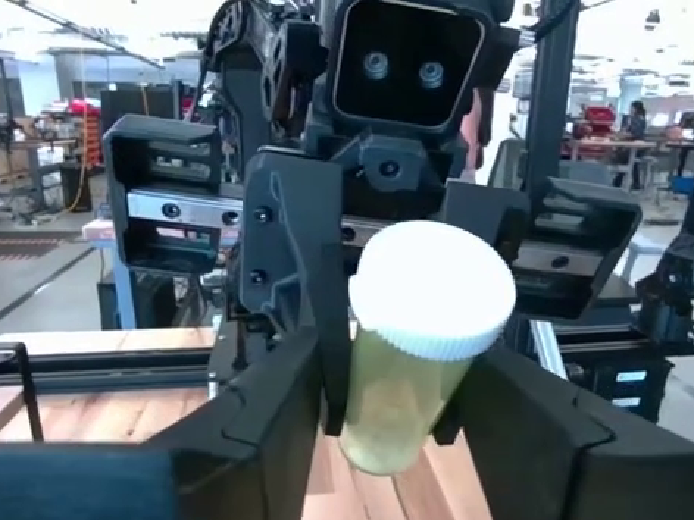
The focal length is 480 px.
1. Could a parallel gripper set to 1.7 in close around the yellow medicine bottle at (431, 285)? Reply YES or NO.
YES.
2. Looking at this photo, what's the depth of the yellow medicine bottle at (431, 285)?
8.3 cm.
